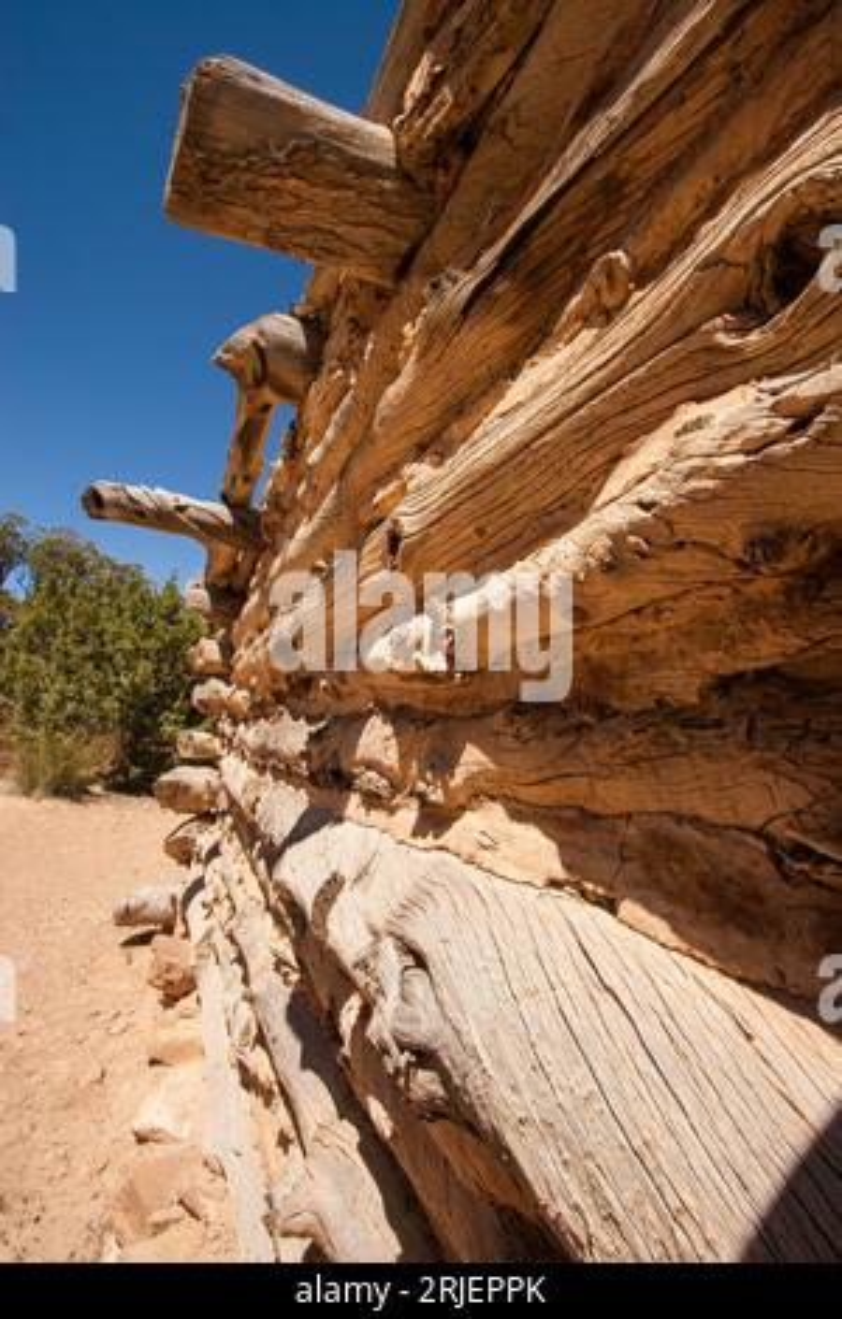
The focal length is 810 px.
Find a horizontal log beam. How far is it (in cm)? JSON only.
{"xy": [290, 175], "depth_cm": 137.4}
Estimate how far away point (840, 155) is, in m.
0.754
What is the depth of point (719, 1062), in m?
0.780
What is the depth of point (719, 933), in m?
0.871
